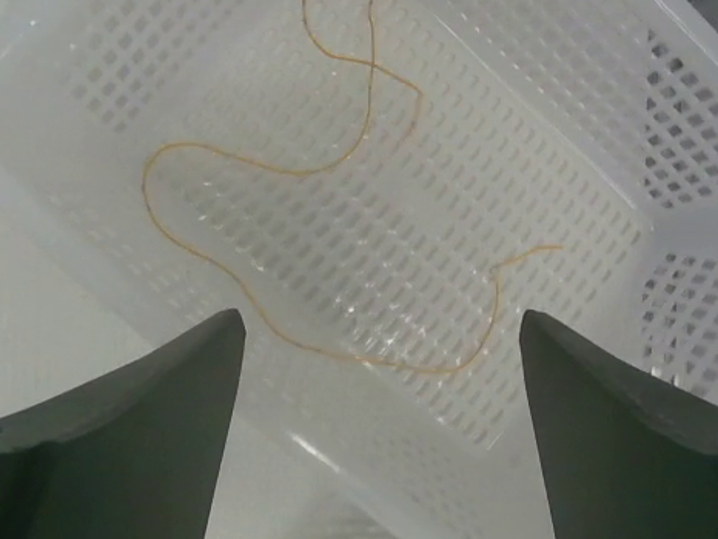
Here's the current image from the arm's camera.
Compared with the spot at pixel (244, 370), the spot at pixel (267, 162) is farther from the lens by 10.3 cm.
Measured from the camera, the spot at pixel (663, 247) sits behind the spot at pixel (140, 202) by 5.7 cm.
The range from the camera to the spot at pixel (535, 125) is 41.2 cm.
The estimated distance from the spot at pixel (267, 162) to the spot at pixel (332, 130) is 4.7 cm.
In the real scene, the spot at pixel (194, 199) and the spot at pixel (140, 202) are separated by 3.4 cm, point to point.
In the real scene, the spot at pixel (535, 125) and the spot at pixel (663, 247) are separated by 12.0 cm, point to point.
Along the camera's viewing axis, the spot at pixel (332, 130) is 38.2 cm out.
